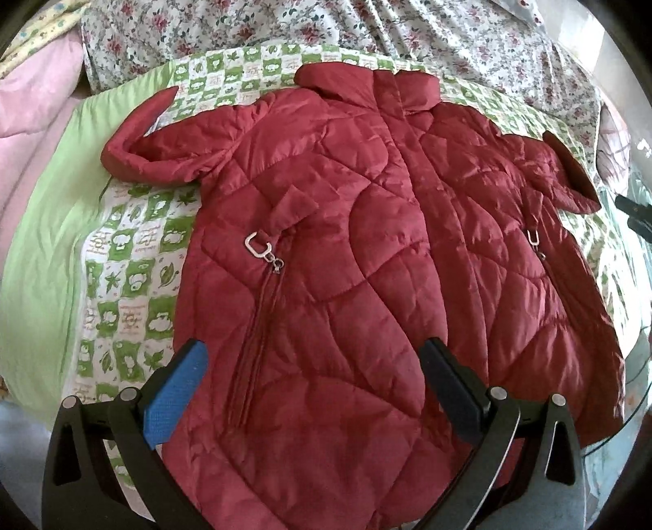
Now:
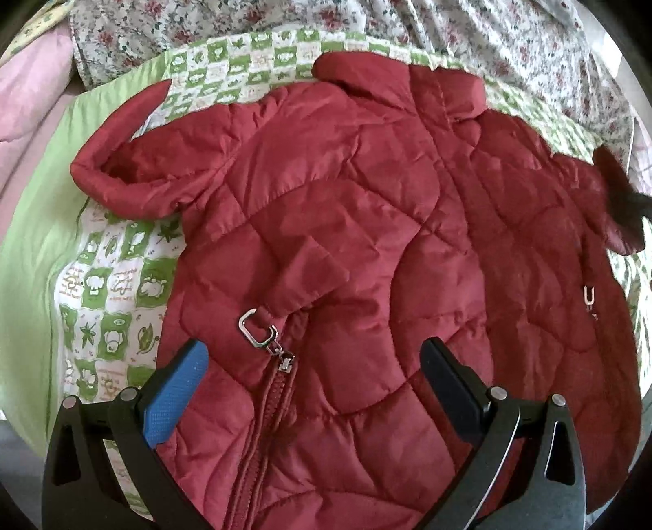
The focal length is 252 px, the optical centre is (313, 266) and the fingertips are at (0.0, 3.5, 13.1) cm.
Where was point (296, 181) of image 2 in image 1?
[283, 155]
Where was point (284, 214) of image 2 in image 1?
[275, 174]
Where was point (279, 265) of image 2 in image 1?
[272, 206]
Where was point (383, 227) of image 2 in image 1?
[342, 180]
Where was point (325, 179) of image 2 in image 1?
[302, 153]
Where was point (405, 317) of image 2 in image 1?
[360, 236]
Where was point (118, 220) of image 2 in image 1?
[141, 194]
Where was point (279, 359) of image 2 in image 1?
[273, 265]
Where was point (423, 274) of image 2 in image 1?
[372, 209]
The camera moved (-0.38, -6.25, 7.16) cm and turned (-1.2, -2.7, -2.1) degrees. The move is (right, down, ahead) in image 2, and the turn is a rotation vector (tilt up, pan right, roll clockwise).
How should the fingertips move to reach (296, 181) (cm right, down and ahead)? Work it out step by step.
Same point in image 1: (283, 155)
Lens distortion: too large to triangulate
Depth by eye ≈ 17.8 cm
Right of the camera ≈ -1.3 cm
Down from the camera ≈ -6.3 cm
Offset = (right, down, depth) - fingertips = (-1.3, -6.3, 17.8) - (0.0, 3.5, 13.1) = (-1.3, -9.8, 4.7) cm
Between the fingers? no
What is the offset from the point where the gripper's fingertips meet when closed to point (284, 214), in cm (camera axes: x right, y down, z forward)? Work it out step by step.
Same point in image 1: (275, 174)
Lens distortion: too large to triangulate
Depth by eye ≈ 16.9 cm
Right of the camera = (x - centre x) · depth / focal length = (284 - 313) · 16.9 / 252 = -1.9 cm
Down from the camera = (y - centre y) · depth / focal length = (214 - 266) · 16.9 / 252 = -3.5 cm
Offset = (right, down, depth) - fingertips = (-1.9, -3.5, 16.9) - (0.0, 3.5, 13.1) = (-1.9, -7.0, 3.8) cm
Between the fingers? no
